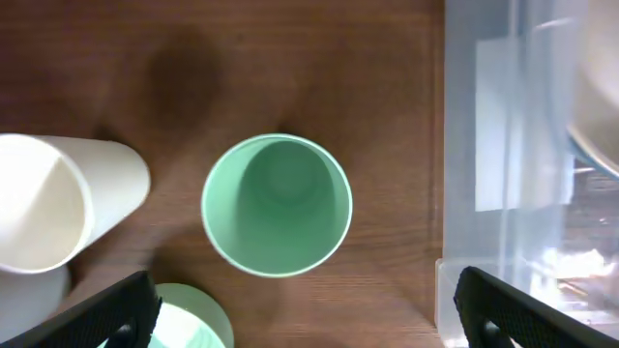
Could you estimate how far the container wall at <484, 127> is from the camera?
Maybe 23.3 centimetres.
How far is the green cup at <278, 206> from the container wall at <484, 127>?
It comes to 16.7 centimetres.
Say the depth of the green cup at <278, 206>.
About 24.7 centimetres.
Distance of point <492, 95> from the lens?
Around 22.9 centimetres.
What's the distance to point <453, 43> from the camera position?
Maybe 22.4 centimetres.
